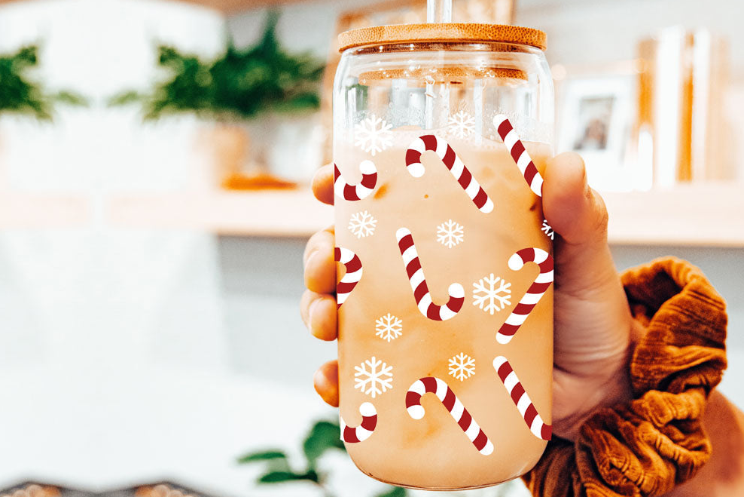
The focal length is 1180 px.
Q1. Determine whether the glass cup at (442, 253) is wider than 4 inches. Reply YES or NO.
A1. NO

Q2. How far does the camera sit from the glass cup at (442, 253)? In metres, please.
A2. I'd estimate 0.377 metres.

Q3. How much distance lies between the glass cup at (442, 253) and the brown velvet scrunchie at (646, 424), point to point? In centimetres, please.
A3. Estimated: 11.7 centimetres.

